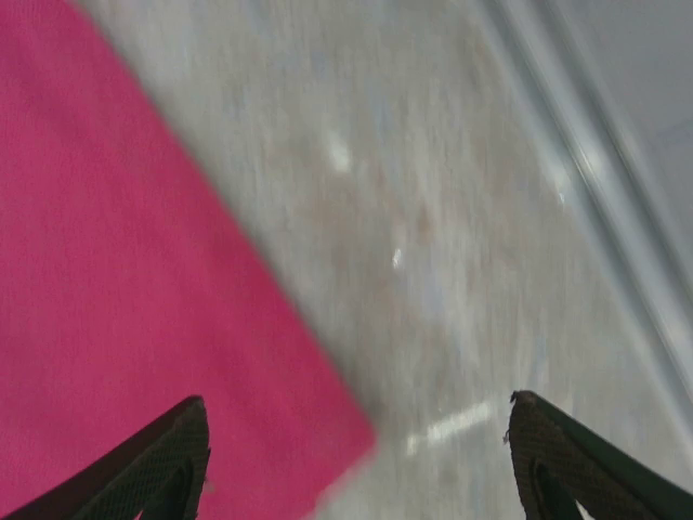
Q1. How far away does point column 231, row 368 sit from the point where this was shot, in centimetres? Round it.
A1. around 15 centimetres

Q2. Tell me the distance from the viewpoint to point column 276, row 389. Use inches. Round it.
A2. around 6 inches

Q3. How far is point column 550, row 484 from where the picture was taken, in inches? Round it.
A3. around 3 inches

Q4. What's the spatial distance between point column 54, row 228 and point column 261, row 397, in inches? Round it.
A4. around 4 inches

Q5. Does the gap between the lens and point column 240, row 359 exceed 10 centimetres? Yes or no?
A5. yes

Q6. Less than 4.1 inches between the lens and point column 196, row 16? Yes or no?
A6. no

